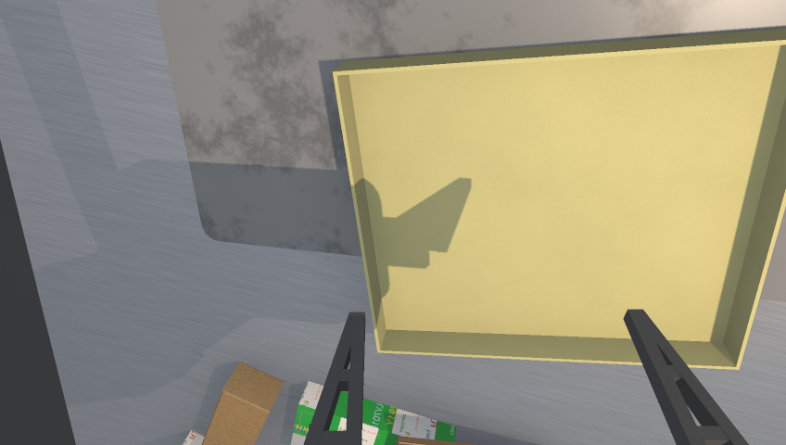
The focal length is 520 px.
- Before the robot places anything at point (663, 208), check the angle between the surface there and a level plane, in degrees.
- around 0 deg
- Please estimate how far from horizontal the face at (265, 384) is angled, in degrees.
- around 90 deg
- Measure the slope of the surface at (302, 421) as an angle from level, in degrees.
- around 0 deg
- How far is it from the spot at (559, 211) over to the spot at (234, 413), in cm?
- around 22.4 centimeters
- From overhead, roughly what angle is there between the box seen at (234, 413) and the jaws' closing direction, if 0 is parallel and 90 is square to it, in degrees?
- around 66 deg
